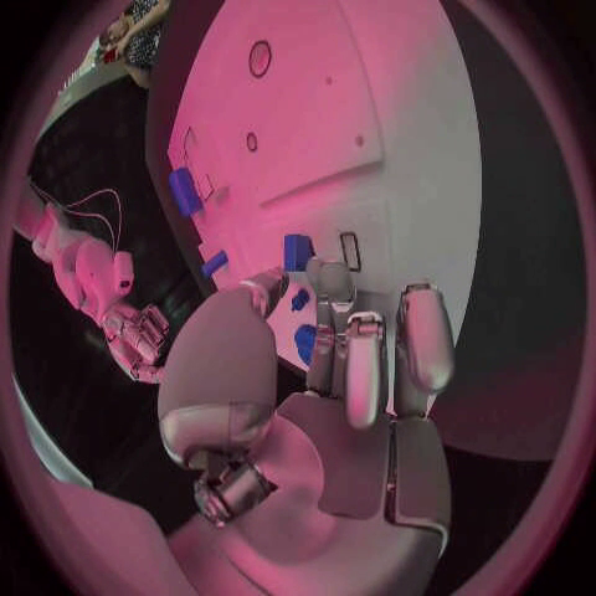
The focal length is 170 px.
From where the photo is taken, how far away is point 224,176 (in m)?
0.163

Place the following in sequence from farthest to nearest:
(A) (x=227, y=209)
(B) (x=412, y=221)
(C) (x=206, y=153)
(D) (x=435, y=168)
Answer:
1. (A) (x=227, y=209)
2. (C) (x=206, y=153)
3. (B) (x=412, y=221)
4. (D) (x=435, y=168)

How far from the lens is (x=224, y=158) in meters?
0.148

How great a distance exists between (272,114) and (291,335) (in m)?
0.236

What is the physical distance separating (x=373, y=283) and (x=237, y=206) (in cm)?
15.9

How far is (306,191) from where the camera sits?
0.114m

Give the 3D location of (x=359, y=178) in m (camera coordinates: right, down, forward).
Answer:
(0.034, -0.057, 0.085)

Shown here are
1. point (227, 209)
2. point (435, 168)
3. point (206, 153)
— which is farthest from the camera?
point (227, 209)

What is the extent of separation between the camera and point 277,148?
0.339ft

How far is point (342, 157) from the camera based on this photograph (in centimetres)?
8.2

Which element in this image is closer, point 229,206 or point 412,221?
point 412,221

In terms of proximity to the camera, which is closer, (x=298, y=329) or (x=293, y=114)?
(x=293, y=114)

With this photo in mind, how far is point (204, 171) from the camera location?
0.155 meters

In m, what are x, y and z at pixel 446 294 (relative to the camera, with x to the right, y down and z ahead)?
(0.089, -0.003, 0.081)

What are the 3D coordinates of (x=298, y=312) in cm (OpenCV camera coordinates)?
(-0.2, 1.3, 22.2)

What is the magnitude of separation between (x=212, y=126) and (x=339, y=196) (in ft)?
0.507

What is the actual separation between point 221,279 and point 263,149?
274mm

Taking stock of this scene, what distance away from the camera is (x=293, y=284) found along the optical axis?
0.197 meters

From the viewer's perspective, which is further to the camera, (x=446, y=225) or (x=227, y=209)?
(x=227, y=209)

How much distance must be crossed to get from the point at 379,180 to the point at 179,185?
28.4 cm

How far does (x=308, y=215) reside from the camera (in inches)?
4.84

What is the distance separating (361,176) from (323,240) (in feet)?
0.161

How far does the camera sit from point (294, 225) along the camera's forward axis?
0.451 ft
